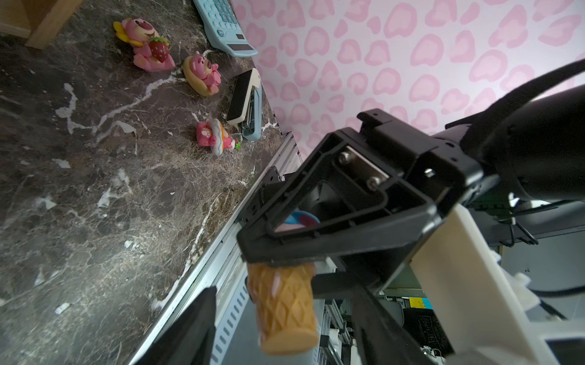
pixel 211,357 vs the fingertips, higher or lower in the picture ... lower
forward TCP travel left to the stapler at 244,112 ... 35cm
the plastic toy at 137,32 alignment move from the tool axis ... 18cm left, 13cm up
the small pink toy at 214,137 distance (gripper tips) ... 27cm
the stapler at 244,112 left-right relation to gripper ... left
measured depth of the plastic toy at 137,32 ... 24cm
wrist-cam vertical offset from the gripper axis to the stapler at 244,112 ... 2cm up
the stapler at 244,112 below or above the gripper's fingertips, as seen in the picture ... above
